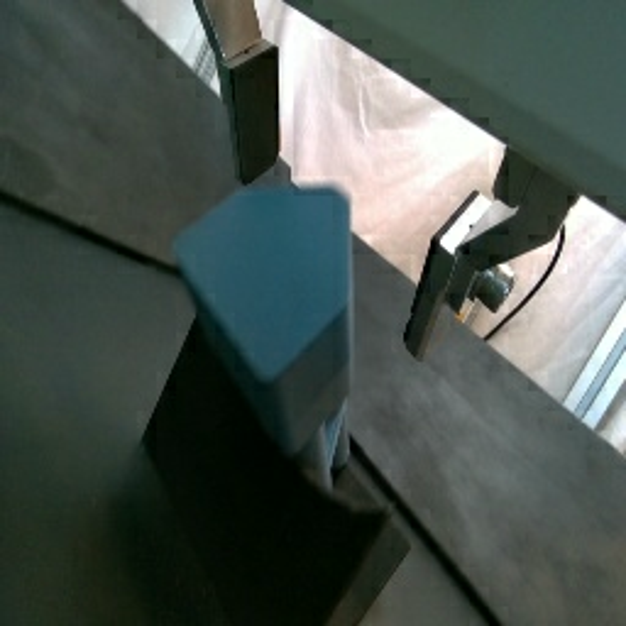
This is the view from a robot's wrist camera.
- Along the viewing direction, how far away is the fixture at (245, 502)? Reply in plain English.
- The fixture at (245, 502) sits 16.7 centimetres from the camera.
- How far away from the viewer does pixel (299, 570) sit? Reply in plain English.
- The camera is separated from pixel (299, 570) by 14.9 centimetres.
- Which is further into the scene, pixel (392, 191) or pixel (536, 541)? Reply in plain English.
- When pixel (392, 191) and pixel (536, 541) are compared by camera distance, the farther is pixel (392, 191).
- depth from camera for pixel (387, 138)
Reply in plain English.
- Looking through the camera, pixel (387, 138) is about 71.2 centimetres away.
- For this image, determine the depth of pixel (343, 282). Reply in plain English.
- The camera is separated from pixel (343, 282) by 12.2 centimetres.
